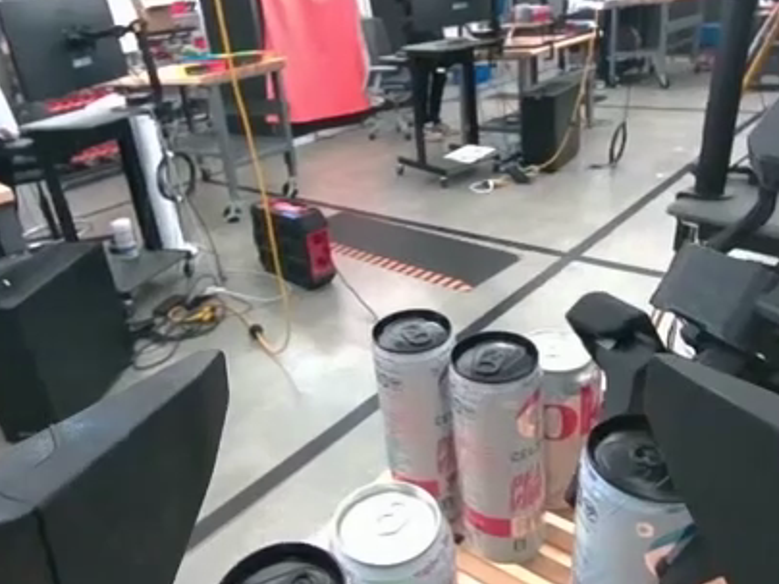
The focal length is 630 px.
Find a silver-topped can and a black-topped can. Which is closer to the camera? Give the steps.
Silver-topped can: at (390, 534), depth ≈ 30.5 cm
Black-topped can: at (494, 369), depth ≈ 37.1 cm
Comparison: 30.5 < 37.1
Closer: silver-topped can
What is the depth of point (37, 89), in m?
2.738
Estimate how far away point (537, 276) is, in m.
3.061
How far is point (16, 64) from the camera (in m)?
2.633
